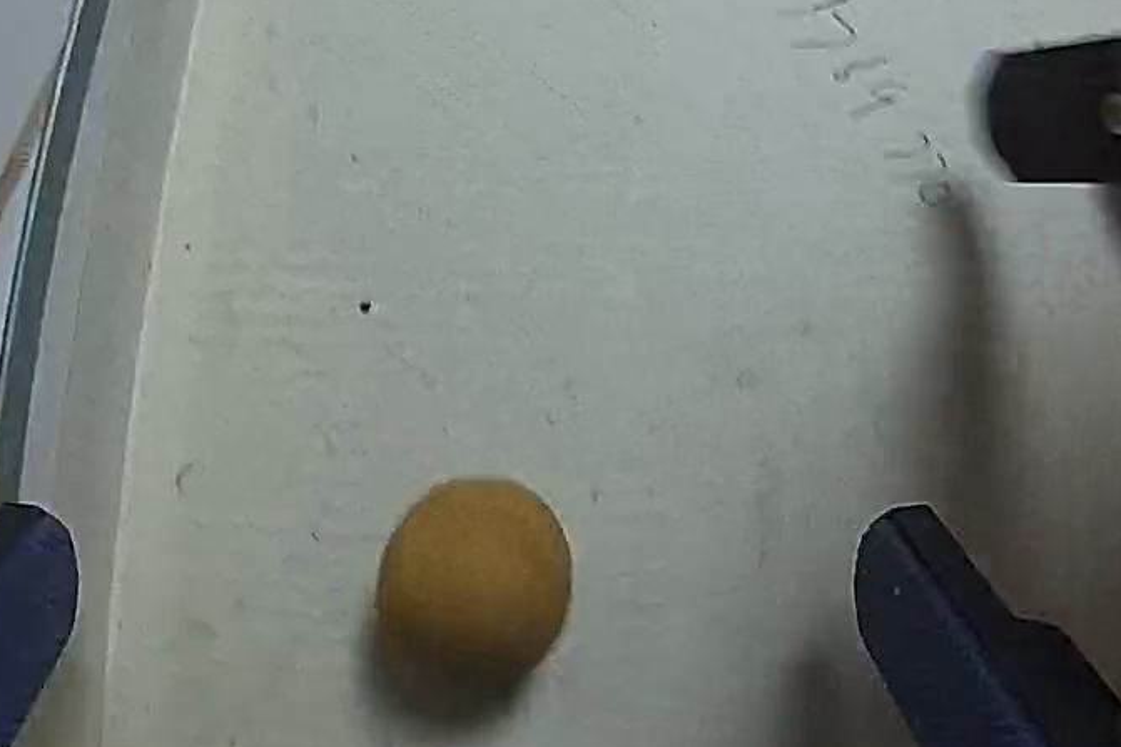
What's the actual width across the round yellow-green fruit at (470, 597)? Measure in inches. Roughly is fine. 1 inch
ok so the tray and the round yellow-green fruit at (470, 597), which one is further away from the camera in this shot the tray
